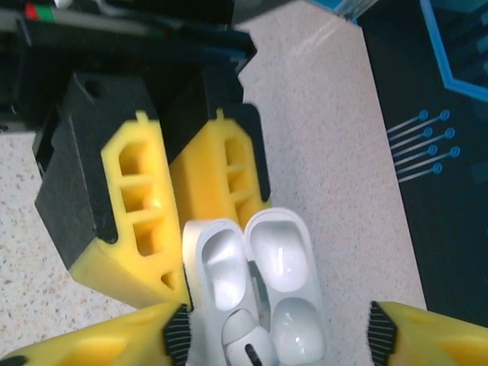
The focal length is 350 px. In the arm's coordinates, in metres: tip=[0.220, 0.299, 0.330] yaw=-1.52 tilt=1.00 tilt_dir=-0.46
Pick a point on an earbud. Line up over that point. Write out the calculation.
Earbud: pixel (249, 346)
Going straight down, the gripper lands at: (233, 320)
Offset right in the picture: about 0.005 m
Offset up in the picture: about -0.008 m
Picture right, in the arm's axes = (cos(yaw), sin(yaw)) = (cos(-1.52), sin(-1.52)) = (0.051, -0.999)
Picture up, in the arm's axes = (-sin(yaw), cos(yaw)) = (0.999, 0.051)
Move = offset right * picture right + offset up * picture up = 0.005 * (0.051, -0.999) + (-0.008) * (0.999, 0.051) = (-0.008, -0.005) m
Goal = tip + move = (0.220, 0.299) + (-0.008, -0.005) = (0.212, 0.294) m
Distance to move = sqrt((-0.008)^2 + (-0.005)^2) = 0.009 m
Lined up already (within 0.02 m)? 0.009 < 0.02, so yes
